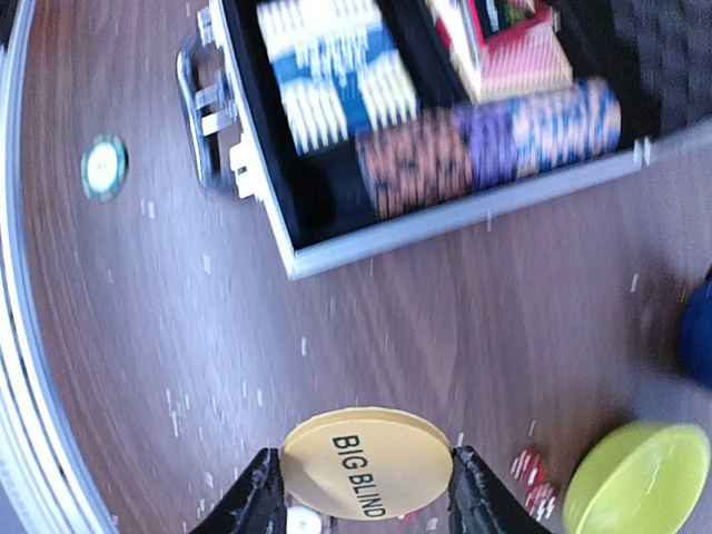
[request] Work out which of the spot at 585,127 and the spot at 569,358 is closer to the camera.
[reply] the spot at 585,127
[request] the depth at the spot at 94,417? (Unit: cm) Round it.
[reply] about 21 centimeters
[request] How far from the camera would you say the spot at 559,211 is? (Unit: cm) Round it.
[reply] about 20 centimeters
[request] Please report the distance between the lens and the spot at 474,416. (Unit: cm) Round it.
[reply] about 20 centimeters
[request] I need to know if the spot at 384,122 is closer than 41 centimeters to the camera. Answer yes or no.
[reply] yes
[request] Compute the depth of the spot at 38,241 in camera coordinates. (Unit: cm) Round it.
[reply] about 20 centimeters
